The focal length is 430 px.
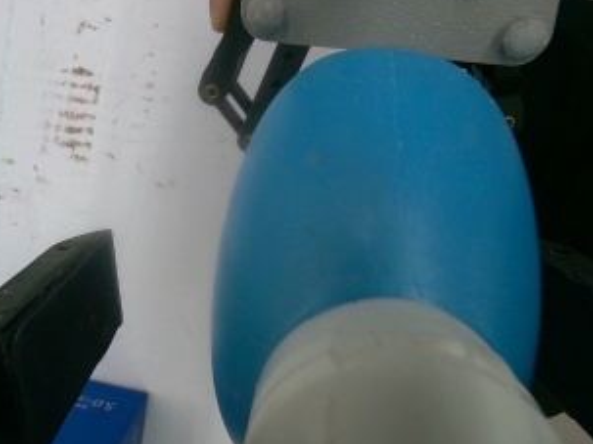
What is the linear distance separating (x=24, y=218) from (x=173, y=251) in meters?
0.12

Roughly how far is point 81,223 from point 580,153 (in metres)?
0.44

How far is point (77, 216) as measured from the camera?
0.33m

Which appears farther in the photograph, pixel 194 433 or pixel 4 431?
pixel 194 433

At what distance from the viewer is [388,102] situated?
0.251 ft

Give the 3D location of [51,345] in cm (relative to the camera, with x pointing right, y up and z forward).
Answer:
(-4.4, -2.2, 7.3)

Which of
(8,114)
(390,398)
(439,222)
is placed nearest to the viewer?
(390,398)

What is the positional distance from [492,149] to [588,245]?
0.39 meters

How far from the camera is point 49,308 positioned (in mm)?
72

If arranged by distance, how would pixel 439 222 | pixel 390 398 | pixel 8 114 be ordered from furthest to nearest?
pixel 8 114 → pixel 439 222 → pixel 390 398

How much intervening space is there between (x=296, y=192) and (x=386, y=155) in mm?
16

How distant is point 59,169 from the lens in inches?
12.76

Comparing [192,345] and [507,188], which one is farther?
[192,345]

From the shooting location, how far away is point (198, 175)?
0.34 metres

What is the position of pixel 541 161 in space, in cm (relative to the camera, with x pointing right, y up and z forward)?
(23.2, 5.8, 42.5)

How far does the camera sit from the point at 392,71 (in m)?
0.08

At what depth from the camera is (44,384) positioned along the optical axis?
2.80 inches

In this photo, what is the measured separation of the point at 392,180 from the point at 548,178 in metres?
0.42

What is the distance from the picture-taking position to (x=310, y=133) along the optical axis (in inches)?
3.00

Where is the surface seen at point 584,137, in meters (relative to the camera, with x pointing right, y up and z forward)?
(0.254, 0.075, 0.398)

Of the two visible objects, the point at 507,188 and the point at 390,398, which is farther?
the point at 507,188

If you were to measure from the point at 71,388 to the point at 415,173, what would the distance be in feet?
0.25

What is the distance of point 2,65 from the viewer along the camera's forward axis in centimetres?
30.6
